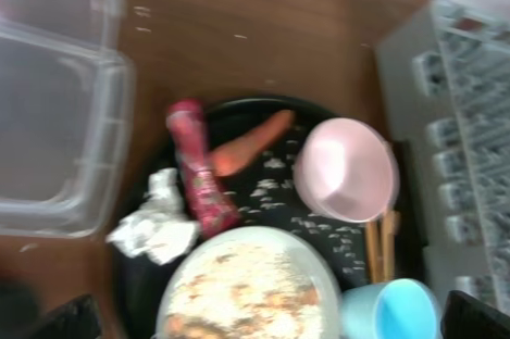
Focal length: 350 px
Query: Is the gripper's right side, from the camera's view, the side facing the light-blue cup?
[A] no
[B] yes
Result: B
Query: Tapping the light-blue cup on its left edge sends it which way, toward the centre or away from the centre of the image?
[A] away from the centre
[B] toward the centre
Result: A
